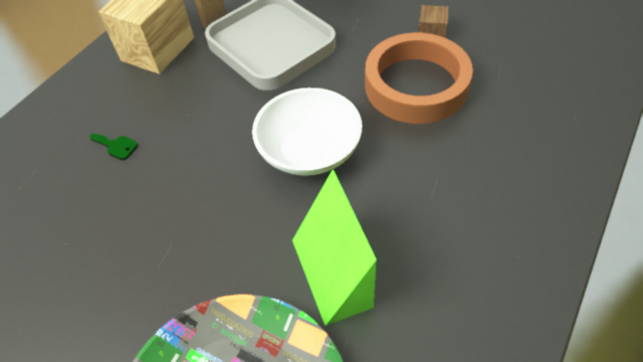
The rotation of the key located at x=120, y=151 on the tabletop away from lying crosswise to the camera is 27°.
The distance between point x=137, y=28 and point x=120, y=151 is 0.118 meters.
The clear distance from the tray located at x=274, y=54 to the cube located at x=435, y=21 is 0.084 meters.
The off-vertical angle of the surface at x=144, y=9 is 89°.
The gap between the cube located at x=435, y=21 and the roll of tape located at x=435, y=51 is 0.012 meters.
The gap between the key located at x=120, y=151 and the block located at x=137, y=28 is 0.086 meters.
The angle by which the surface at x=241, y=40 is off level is 0°.
